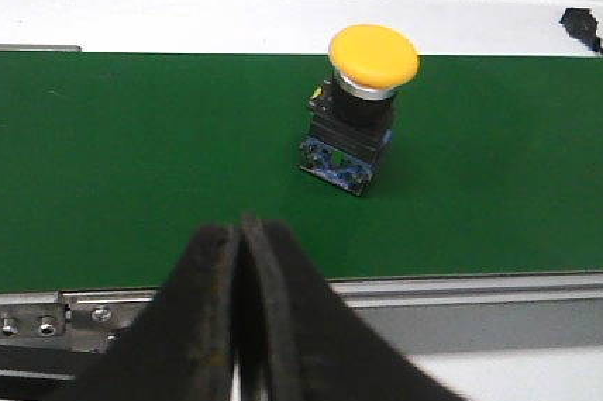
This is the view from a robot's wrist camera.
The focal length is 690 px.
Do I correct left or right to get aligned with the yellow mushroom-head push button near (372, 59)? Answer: right
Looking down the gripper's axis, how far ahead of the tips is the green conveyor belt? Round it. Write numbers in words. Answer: twenty centimetres
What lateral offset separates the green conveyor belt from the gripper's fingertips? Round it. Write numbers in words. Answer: eight centimetres left
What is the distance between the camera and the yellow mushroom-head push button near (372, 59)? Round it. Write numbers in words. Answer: thirty centimetres
